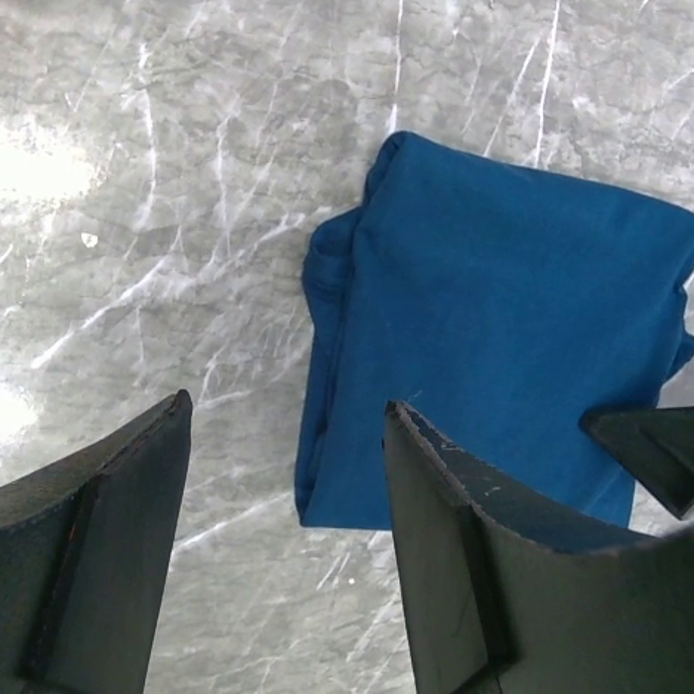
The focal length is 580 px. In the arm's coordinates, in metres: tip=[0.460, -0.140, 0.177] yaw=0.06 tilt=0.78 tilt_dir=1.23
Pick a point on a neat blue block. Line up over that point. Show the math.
Neat blue block: at (503, 324)
Spot straight below the gripper: (185, 325)
Error right in the picture ≈ 0.174 m
Error up in the picture ≈ -0.002 m
Picture right, in the arm's axes = (cos(yaw), sin(yaw)) = (cos(0.06), sin(0.06)) = (0.998, 0.060)
Picture up, in the arm's axes = (-sin(yaw), cos(yaw)) = (-0.060, 0.998)
Move = error right · picture right + error up · picture up = 0.174 · (0.998, 0.060) + (-0.002) · (-0.060, 0.998) = (0.174, 0.008) m
Goal = tip + move = (0.460, -0.140) + (0.174, 0.008) = (0.634, -0.132) m
Distance to move = √(0.174² + 0.008²) = 0.174 m
Lined up already (within 0.02 m)? 0.174 ≥ 0.02, so no
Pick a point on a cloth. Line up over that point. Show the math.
Cloth: at (474, 324)
Spot straight below the gripper: (185, 325)
Error right in the picture ≈ 0.154 m
Error up in the picture ≈ -0.001 m
Picture right, in the arm's axes = (cos(yaw), sin(yaw)) = (cos(0.06), sin(0.06)) = (0.998, 0.060)
Picture up, in the arm's axes = (-sin(yaw), cos(yaw)) = (-0.060, 0.998)
Move = error right · picture right + error up · picture up = 0.154 · (0.998, 0.060) + (-0.001) · (-0.060, 0.998) = (0.154, 0.008) m
Goal = tip + move = (0.460, -0.140) + (0.154, 0.008) = (0.614, -0.132) m
Distance to move = √(0.154² + 0.008²) = 0.154 m
Lined up already (within 0.02 m)? 0.154 ≥ 0.02, so no
